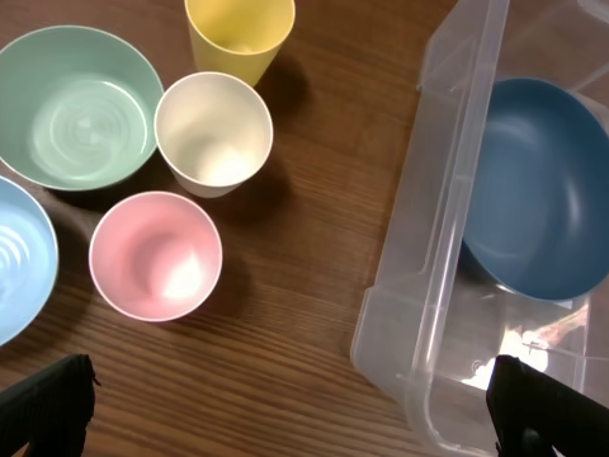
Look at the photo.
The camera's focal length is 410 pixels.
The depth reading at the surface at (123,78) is 32.1 cm.
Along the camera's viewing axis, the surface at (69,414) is 8.4 cm out.
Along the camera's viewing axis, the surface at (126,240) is 28.1 cm out.
